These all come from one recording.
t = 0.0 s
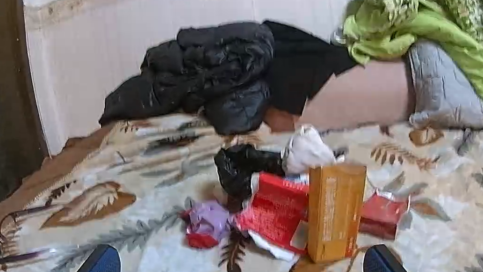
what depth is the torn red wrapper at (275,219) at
about 32.1 centimeters

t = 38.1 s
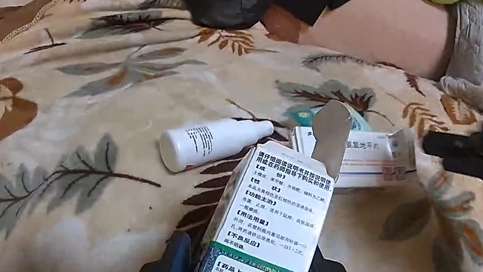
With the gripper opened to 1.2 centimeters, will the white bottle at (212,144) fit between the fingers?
no

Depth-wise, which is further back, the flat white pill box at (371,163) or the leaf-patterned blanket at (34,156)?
the flat white pill box

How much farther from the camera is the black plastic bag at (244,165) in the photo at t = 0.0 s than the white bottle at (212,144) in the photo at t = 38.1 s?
16.0 centimeters

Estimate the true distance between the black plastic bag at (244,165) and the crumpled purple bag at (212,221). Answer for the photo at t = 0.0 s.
about 8.5 centimeters

